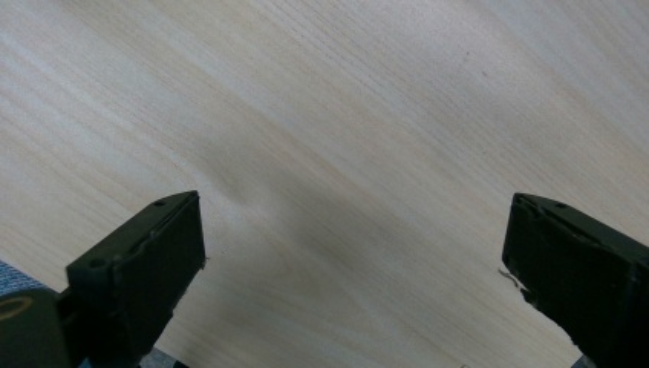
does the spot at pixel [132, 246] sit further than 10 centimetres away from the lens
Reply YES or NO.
NO

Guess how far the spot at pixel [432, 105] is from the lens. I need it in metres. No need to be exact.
0.13

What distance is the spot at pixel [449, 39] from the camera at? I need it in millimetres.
122

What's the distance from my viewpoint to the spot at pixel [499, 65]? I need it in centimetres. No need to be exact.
12

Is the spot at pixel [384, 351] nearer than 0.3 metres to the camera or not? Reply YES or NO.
YES

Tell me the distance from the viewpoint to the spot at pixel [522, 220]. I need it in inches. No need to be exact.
3

